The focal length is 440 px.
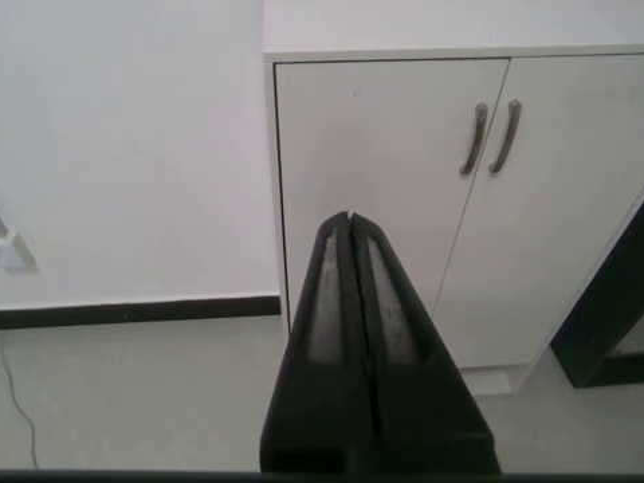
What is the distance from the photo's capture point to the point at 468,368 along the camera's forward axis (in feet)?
3.305

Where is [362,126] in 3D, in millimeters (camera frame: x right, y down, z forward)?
(48, -135, 524)

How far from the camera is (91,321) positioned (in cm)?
115.6

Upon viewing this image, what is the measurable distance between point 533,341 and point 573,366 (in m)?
0.260

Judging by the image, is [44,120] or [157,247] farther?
[157,247]

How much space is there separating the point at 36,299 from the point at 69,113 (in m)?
0.563

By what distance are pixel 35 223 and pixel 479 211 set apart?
2.946ft

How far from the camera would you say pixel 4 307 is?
1.108 meters

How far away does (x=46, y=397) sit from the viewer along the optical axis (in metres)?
1.033

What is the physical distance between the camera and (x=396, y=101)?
50.7 cm

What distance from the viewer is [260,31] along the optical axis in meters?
0.726

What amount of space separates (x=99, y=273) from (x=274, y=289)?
0.428m

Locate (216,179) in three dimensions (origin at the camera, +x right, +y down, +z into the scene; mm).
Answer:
(-219, -128, 908)

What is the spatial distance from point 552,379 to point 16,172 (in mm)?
1307

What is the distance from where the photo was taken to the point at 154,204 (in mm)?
939

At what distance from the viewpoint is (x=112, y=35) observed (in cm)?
70.6

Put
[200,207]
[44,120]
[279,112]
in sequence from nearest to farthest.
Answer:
[279,112] < [44,120] < [200,207]

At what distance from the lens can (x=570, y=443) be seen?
3.333 ft

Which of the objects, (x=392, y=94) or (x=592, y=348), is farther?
(x=592, y=348)

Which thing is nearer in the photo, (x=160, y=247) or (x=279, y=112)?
(x=279, y=112)

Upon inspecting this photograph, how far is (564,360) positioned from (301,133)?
3.181 ft

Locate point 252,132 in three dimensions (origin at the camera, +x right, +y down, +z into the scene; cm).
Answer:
(-13.4, -20.9, 84.6)

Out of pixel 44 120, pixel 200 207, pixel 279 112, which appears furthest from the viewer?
pixel 200 207
